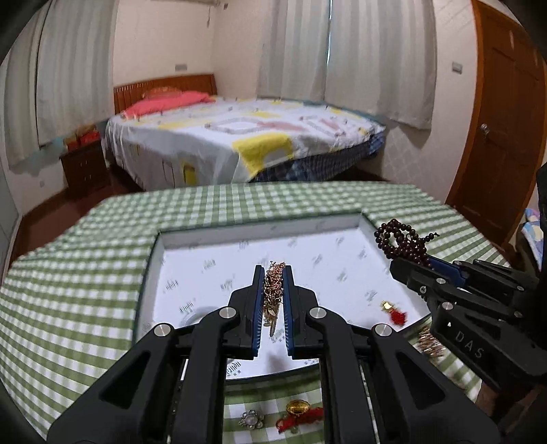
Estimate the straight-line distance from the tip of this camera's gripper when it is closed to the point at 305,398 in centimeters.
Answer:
13.3

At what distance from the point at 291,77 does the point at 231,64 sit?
101.1 cm

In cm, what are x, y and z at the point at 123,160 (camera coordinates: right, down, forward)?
(-114.3, -46.3, 126.0)

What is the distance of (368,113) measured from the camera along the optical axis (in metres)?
1.366

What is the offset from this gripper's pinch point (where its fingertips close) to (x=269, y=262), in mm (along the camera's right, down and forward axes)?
(-6, 22, 152)

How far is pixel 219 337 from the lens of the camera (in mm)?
64

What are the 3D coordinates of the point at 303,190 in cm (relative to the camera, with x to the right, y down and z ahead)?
(7.0, -7.1, 49.4)

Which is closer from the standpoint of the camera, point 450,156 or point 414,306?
point 414,306

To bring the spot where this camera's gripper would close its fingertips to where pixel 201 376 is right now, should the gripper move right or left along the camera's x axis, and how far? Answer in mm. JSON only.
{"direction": "left", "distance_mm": 20}

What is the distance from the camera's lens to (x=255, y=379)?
0.460 ft

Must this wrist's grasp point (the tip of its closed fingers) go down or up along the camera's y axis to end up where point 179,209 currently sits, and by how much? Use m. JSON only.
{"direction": "up", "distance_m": 0.059}

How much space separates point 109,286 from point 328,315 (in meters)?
0.301

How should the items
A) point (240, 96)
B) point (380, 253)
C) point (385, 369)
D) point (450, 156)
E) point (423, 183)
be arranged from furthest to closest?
point (240, 96) > point (423, 183) > point (450, 156) > point (380, 253) > point (385, 369)

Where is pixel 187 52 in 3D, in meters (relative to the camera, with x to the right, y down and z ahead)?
(-1.086, -2.127, 1.851)

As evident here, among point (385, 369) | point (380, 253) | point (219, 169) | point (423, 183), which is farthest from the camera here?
point (423, 183)

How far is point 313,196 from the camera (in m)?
0.474

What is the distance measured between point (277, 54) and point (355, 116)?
3.389ft

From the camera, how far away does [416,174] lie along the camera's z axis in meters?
1.415

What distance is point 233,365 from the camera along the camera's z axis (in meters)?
0.166

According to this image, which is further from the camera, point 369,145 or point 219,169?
point 369,145

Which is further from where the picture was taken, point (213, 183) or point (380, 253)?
point (213, 183)

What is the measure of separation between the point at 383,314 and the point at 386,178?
66.85 inches

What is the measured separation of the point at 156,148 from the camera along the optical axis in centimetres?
76.7

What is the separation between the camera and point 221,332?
68 mm

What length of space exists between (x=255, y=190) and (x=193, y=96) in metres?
1.936

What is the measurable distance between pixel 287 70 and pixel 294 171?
154.5 centimetres

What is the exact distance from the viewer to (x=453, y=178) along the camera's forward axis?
1.209 metres
